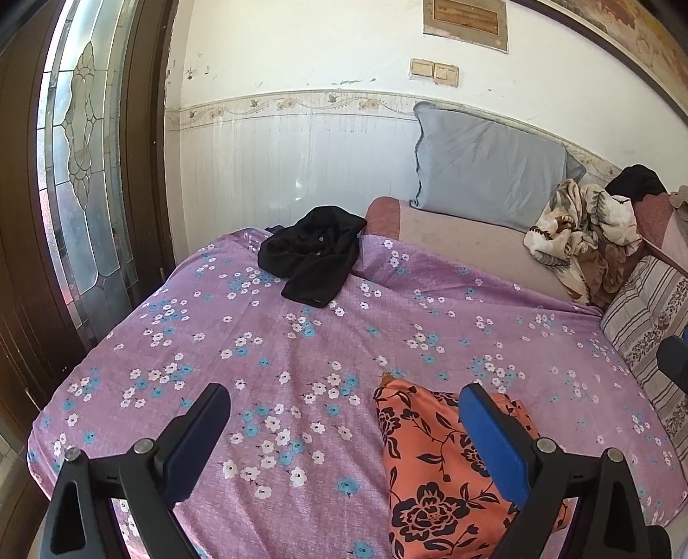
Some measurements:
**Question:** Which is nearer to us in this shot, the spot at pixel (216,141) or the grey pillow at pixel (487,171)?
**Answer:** grey pillow at pixel (487,171)

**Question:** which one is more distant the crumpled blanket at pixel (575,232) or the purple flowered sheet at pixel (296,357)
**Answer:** crumpled blanket

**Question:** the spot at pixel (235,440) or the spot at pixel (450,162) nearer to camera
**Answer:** spot at pixel (235,440)

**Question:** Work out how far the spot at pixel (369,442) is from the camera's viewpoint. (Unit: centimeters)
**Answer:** 34.8

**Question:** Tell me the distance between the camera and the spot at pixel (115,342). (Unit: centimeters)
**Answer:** 45.5

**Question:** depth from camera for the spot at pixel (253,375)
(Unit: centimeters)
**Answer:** 44.2

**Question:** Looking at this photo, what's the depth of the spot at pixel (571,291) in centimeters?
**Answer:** 69.0

